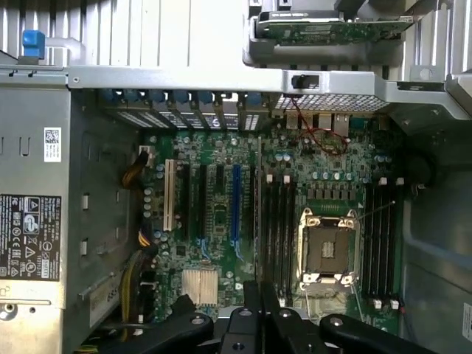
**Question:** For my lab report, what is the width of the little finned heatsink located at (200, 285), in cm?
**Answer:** 4.3 cm or so.

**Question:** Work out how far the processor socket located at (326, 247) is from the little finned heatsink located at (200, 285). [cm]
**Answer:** Around 16.3 cm, point to point.

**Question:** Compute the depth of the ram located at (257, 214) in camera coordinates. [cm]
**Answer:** I'd say 35.5 cm.

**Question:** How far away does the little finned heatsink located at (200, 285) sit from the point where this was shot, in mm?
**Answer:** Somewhere near 356 mm.

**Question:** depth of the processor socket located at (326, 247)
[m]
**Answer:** 0.361 m or so.

